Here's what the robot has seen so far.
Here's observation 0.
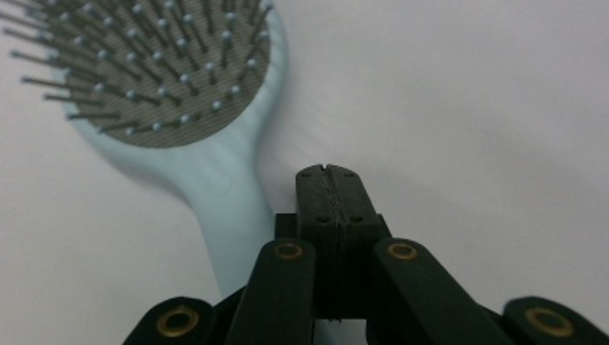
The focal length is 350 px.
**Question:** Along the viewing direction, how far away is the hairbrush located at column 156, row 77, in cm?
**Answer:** approximately 9.3 cm

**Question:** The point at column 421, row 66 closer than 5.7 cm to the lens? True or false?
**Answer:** false

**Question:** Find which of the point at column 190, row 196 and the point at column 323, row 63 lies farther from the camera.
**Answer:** the point at column 323, row 63

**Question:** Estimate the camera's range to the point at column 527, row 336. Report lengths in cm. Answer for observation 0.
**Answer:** approximately 5.3 cm

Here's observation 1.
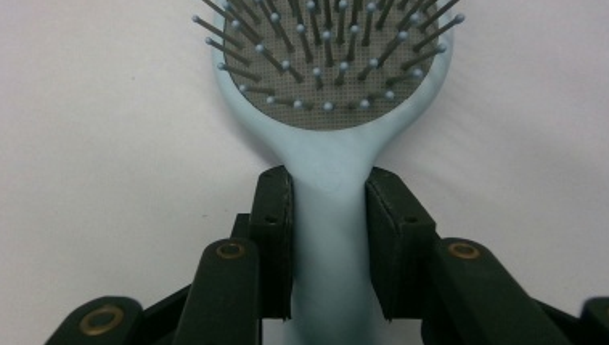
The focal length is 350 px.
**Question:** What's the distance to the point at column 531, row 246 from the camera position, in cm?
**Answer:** approximately 13.1 cm

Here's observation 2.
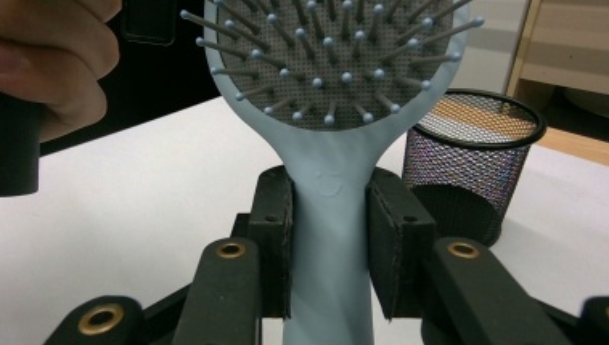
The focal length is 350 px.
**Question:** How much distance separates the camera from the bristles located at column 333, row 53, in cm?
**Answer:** approximately 8.7 cm

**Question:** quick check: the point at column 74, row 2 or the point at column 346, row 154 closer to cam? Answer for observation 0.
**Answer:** the point at column 74, row 2

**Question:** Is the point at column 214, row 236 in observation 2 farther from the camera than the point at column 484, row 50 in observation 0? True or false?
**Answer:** true

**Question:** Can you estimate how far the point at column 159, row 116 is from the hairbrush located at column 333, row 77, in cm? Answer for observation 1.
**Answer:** approximately 8.2 cm

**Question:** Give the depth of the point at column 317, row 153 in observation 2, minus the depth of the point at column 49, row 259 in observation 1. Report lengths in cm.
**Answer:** -3.6 cm

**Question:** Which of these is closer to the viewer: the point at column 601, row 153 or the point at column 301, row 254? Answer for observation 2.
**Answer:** the point at column 301, row 254

